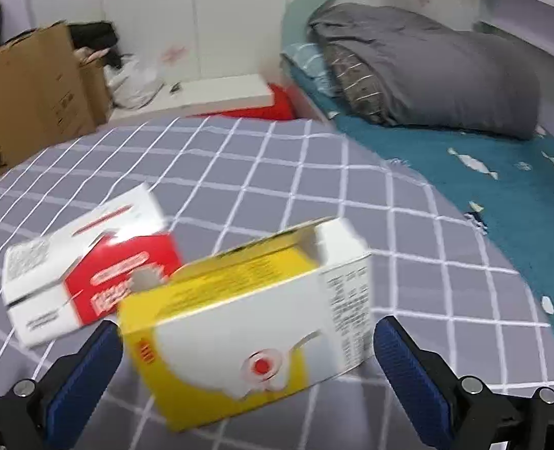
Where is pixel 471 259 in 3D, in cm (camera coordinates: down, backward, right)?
(2.0, -16.9, 12.3)

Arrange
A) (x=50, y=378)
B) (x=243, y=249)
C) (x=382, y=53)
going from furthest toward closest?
(x=382, y=53), (x=243, y=249), (x=50, y=378)

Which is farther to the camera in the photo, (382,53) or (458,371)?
(382,53)

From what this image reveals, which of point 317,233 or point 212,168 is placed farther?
point 212,168

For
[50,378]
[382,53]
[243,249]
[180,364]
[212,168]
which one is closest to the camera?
[50,378]

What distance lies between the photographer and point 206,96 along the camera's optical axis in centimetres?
113.7

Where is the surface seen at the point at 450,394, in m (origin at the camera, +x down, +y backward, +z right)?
(0.044, -0.065, 0.047)

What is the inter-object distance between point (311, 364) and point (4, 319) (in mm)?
177

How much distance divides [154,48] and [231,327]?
4.622 feet

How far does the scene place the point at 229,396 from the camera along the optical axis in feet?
0.346

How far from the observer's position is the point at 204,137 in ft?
0.868

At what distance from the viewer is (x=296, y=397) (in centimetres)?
11.7

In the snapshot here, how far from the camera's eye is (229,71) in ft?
4.272

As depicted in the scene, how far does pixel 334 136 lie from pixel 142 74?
110.7 centimetres

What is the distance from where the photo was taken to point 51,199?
0.208 meters

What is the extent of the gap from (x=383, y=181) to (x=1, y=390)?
0.908 feet

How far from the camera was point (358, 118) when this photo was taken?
0.892 m

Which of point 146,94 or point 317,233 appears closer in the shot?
point 317,233

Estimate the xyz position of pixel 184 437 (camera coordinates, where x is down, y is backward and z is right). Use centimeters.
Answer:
(8.6, -10.2, -3.6)

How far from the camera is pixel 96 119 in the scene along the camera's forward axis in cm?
98.8

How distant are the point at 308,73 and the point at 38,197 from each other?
1140mm

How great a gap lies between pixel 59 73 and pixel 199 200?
0.837m

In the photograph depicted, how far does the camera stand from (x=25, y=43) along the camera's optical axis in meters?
0.475
